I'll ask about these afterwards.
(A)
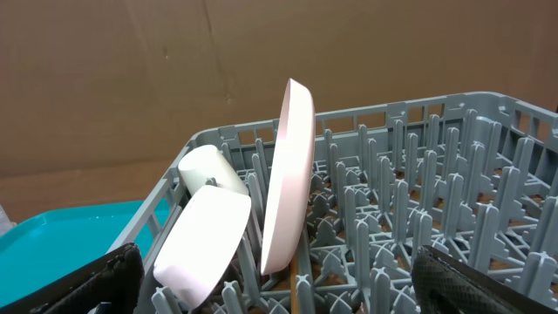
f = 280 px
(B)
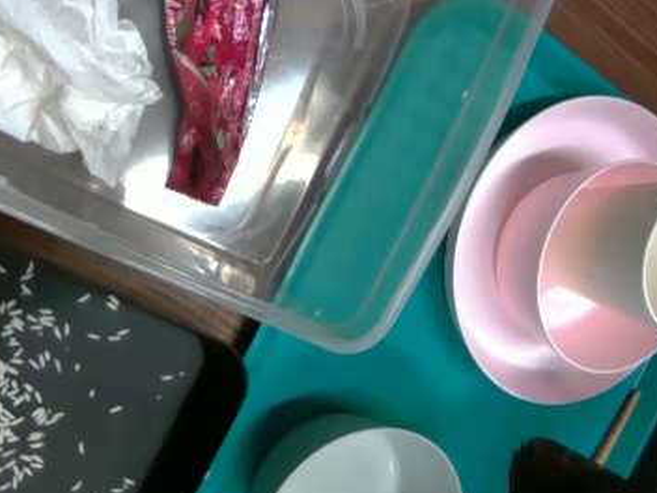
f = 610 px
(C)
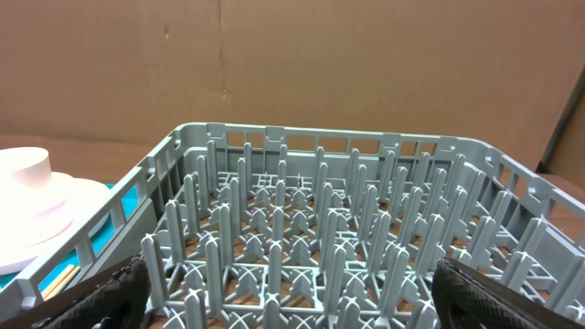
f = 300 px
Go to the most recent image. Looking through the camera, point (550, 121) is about 55.6 centimeters away.
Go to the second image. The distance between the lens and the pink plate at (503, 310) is 39.0 centimeters.
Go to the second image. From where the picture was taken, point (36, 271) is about 27.0 centimeters away.
